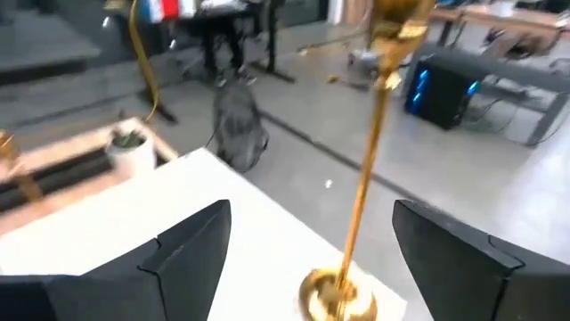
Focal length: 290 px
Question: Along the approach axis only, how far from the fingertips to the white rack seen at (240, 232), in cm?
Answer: The white rack seen at (240, 232): 16.2 centimeters.

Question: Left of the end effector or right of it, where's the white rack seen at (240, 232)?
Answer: I'd say left.

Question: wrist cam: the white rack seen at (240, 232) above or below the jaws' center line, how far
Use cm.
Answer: Shift 12.1 centimeters down to line up.

